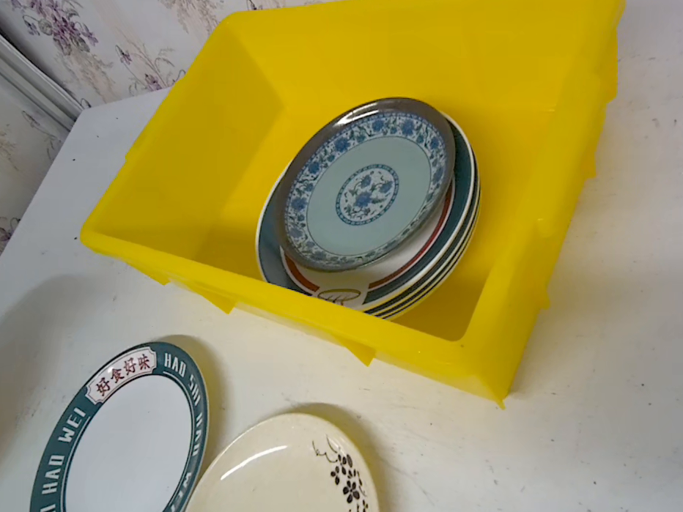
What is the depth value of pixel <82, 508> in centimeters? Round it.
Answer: about 41 cm
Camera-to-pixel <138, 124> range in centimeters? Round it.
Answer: about 72 cm
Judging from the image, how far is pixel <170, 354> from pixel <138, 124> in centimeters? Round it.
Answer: about 40 cm
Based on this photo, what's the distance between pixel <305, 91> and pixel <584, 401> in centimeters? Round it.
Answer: about 39 cm
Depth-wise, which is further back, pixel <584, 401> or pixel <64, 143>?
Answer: pixel <64, 143>
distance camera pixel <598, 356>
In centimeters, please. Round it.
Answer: about 27 cm
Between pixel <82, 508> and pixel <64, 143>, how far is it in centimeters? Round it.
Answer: about 63 cm
